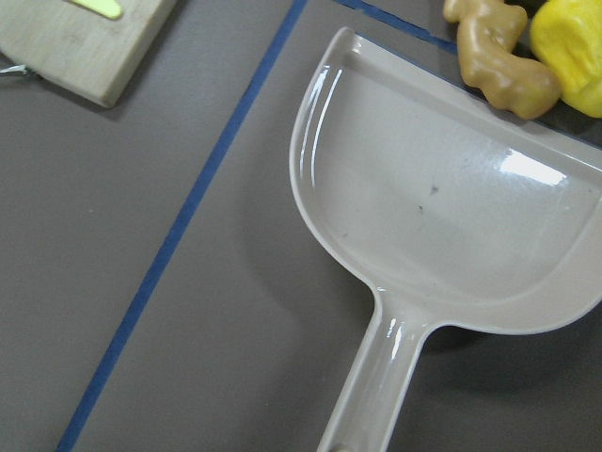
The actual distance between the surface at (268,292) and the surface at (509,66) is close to twenty-two centimetres.
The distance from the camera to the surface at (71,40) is thirty-one centimetres.
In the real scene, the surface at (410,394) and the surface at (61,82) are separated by thirty-two centimetres, point to point.
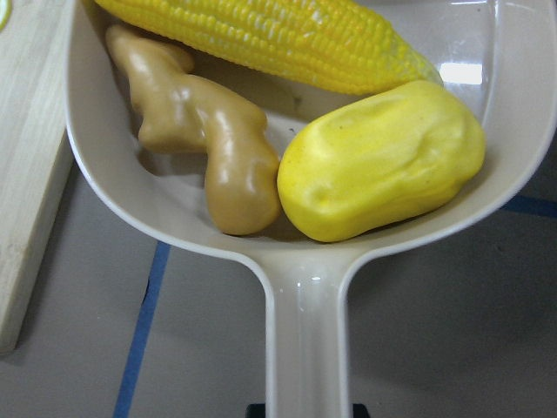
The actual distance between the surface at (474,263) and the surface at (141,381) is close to twenty-one centimetres.
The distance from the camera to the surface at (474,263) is twenty-three centimetres.
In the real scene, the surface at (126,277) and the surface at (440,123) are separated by twenty-one centimetres, point to point.
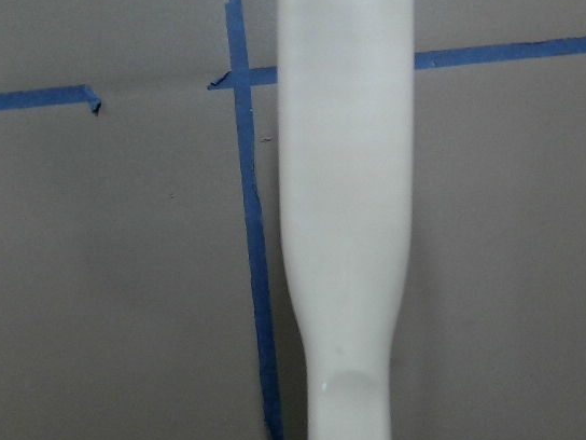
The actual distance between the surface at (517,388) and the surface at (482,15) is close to twenty-two centimetres.
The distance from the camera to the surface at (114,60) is twenty-nine centimetres.
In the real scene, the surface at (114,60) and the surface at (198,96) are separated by five centimetres, point to point.
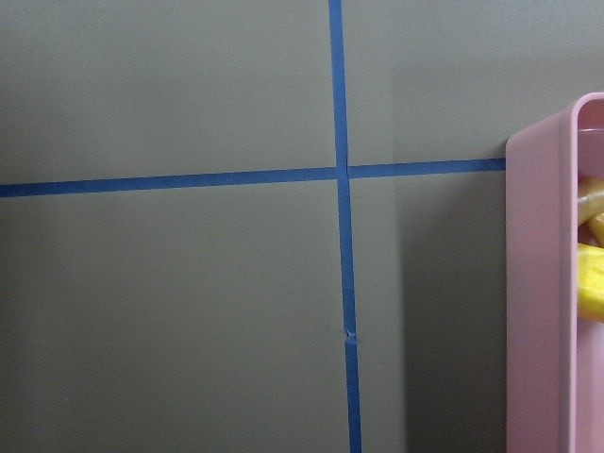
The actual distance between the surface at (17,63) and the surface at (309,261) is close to twenty-eight centimetres.
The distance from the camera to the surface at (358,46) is thirty-four centimetres.
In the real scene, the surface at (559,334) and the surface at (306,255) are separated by eighteen centimetres, point to point.
